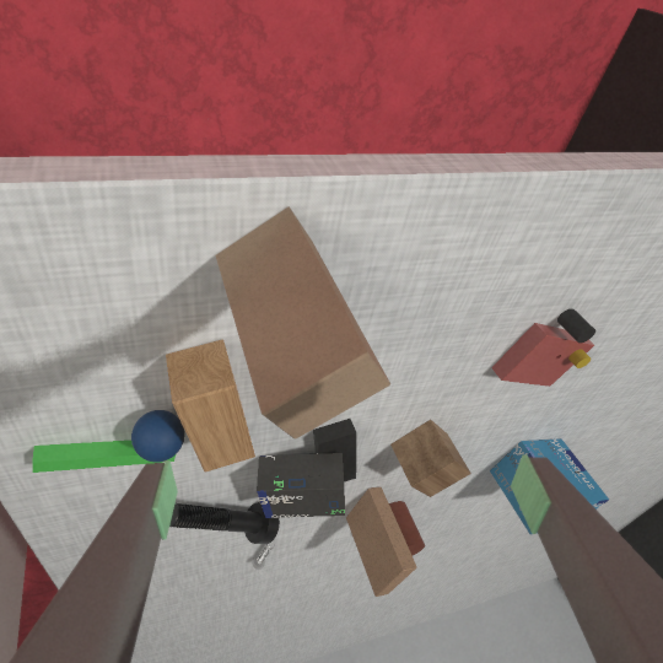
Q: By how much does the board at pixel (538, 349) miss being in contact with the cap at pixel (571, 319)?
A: 0.5 cm
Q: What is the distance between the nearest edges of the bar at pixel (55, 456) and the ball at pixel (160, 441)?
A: 1.1 cm
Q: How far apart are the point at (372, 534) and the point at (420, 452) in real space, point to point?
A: 13.4 cm
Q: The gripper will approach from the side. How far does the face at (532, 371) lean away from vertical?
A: 90°
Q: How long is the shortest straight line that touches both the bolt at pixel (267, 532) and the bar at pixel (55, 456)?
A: 6.7 cm
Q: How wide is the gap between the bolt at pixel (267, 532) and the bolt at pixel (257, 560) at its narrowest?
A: 7.3 cm
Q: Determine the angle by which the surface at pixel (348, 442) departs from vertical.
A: 89°
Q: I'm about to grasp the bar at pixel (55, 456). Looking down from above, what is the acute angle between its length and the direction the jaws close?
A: 20°
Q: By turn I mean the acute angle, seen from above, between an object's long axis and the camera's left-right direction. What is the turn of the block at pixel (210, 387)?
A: 89°
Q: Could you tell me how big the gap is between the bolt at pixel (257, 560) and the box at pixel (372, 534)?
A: 9.2 cm
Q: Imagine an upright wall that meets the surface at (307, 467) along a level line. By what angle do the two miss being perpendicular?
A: 90°
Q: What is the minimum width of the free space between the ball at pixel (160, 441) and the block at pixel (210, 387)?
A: 0.5 cm
